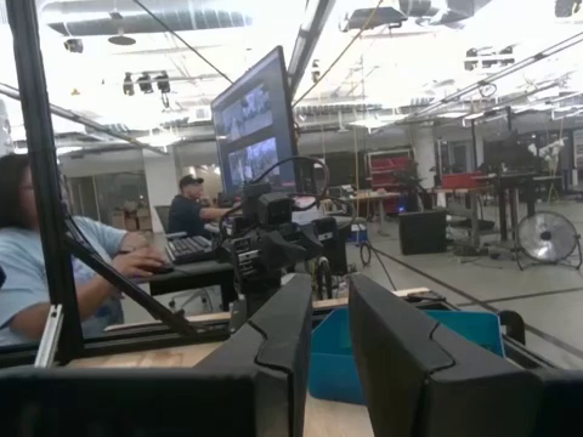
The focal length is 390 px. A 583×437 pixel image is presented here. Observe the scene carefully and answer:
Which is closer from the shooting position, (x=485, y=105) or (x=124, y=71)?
(x=124, y=71)

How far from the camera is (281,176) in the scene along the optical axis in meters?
1.14

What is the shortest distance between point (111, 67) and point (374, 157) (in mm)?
2904

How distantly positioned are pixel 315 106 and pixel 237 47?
100.2 centimetres

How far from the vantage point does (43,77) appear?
2.352 feet

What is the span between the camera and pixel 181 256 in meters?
1.23

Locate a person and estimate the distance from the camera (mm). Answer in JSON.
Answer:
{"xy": [18, 248], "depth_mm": 888}

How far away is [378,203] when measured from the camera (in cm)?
442.3

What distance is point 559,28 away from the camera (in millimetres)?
4137

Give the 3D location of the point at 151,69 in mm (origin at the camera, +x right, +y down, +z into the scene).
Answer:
(-1446, -1533, 4060)

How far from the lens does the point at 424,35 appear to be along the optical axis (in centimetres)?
419.8

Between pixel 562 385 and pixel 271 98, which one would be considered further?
pixel 271 98

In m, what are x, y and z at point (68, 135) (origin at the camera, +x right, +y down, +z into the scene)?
(-2.336, -0.872, 4.119)

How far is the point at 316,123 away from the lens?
4.31 meters

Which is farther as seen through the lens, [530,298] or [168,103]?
[168,103]

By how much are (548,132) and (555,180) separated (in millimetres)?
520

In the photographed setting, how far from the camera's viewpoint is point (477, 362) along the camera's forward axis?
6.0cm

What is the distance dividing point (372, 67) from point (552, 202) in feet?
7.95
